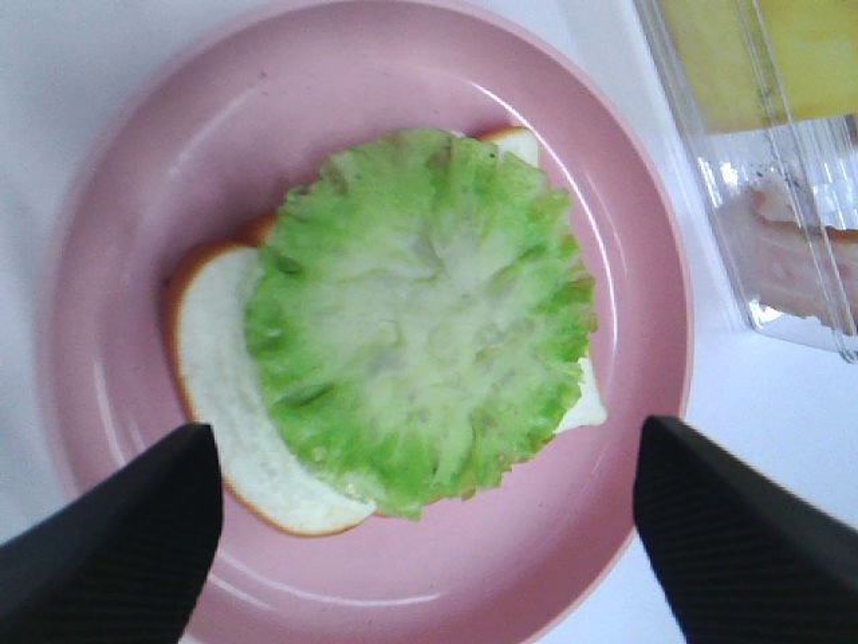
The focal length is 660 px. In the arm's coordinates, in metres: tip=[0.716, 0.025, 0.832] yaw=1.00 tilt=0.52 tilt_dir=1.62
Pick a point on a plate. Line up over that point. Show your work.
Plate: pixel (299, 81)
Where the gripper would land: (312, 388)
Offset right in the picture: about 0.001 m
Offset up in the picture: about 0.087 m
Picture right, in the arm's axes = (cos(yaw), sin(yaw)) = (cos(1.00), sin(1.00)) = (0.540, 0.841)
Picture up, in the arm's axes = (-sin(yaw), cos(yaw)) = (-0.841, 0.540)
Move = offset right * picture right + offset up * picture up = 0.001 * (0.540, 0.841) + 0.087 * (-0.841, 0.540) = (-0.073, 0.048) m
Goal = tip + move = (0.716, 0.025) + (-0.073, 0.048) = (0.643, 0.073) m
Distance to move = sqrt((-0.073)^2 + 0.048^2) = 0.087 m
Already lined up (within 0.02 m)? 0.087 >= 0.02, so no
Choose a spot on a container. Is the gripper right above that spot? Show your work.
Container: pixel (758, 77)
Where the gripper would land: (312, 388)
Offset right in the picture: about 0.154 m
Offset up in the picture: about 0.100 m
Picture right, in the arm's axes = (cos(yaw), sin(yaw)) = (cos(1.00), sin(1.00)) = (0.540, 0.841)
Picture up, in the arm's axes = (-sin(yaw), cos(yaw)) = (-0.841, 0.540)
Move = offset right * picture right + offset up * picture up = 0.154 * (0.540, 0.841) + 0.100 * (-0.841, 0.540) = (-0.001, 0.184) m
Goal = tip + move = (0.716, 0.025) + (-0.001, 0.184) = (0.715, 0.209) m
Distance to move = sqrt((-0.001)^2 + 0.184^2) = 0.184 m
Lined up (within 0.02 m)? 0.184 >= 0.02, so no
